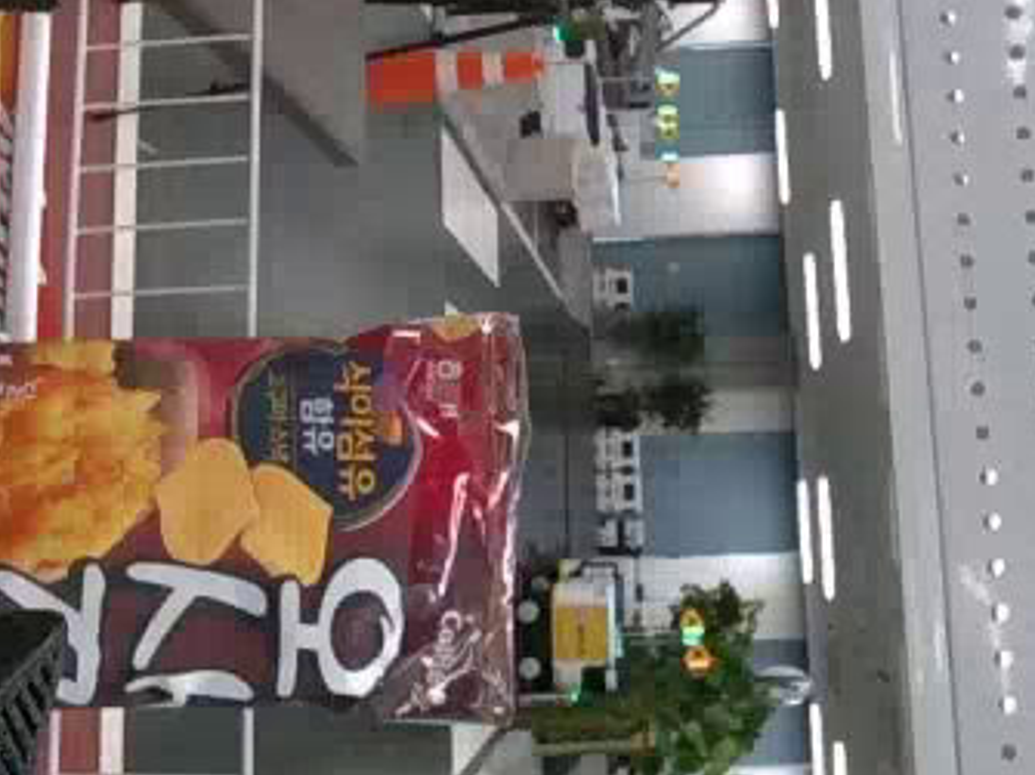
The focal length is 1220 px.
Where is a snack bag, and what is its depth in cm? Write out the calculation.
Location: (254, 520)
Endpoints: (199, 341), (199, 702)
Apparent span = 702 - 341 = 361 px
Physical span ~ 12.1 cm
Depth = focal length * physical span / apparent span = 1220 * 12.1 / 361 = 40.9 cm
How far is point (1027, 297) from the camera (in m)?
0.45
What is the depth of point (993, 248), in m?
0.45
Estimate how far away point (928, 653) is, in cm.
42.9
